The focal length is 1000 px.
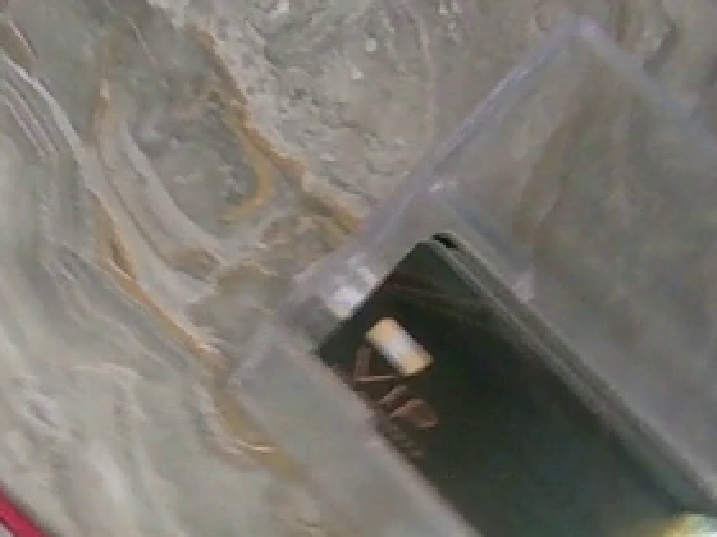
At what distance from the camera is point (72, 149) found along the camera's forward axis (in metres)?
0.217

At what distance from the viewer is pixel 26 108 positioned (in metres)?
0.217

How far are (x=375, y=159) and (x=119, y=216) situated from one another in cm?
5.7

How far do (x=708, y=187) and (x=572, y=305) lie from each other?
3.7cm

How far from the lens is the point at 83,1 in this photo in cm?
22.0

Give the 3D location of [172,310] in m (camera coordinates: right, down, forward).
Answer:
(-0.040, 0.009, 0.214)

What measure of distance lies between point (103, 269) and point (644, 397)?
116 millimetres

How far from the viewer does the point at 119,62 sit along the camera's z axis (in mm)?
219

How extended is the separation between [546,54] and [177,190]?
0.273 ft

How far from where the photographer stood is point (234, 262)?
8.48 inches

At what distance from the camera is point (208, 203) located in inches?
8.52

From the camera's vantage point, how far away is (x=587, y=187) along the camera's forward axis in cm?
22.0

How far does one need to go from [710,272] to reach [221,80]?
0.110 meters

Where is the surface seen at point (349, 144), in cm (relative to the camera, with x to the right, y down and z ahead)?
(-0.3, -2.7, 21.9)

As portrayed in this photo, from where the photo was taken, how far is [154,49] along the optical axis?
22.0cm

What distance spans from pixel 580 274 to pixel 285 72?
76mm

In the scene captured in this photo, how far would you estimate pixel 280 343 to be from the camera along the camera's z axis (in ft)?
0.702

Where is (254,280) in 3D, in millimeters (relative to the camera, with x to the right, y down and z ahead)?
(-23, 3, 215)
